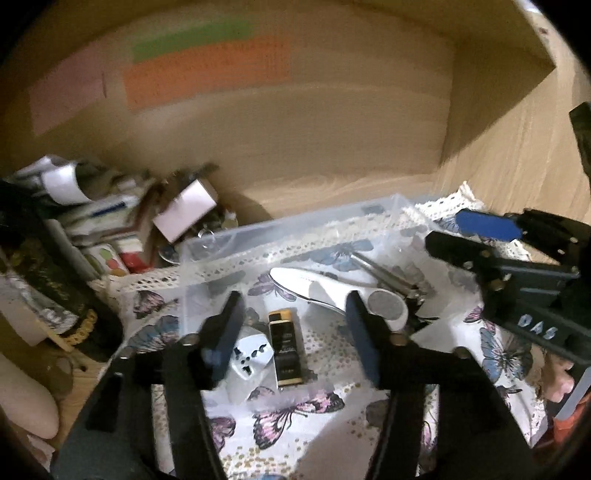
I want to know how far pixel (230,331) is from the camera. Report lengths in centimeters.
It's roughly 9.3 centimeters from the lens.
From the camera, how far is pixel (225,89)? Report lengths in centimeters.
Roughly 21.9 centimeters from the viewpoint.
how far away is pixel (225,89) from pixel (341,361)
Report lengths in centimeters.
roughly 31.7 centimeters
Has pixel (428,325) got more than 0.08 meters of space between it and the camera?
Yes
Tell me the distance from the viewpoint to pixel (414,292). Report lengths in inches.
Around 7.8 inches.
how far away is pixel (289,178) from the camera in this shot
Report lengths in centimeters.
32.5 centimeters or so.
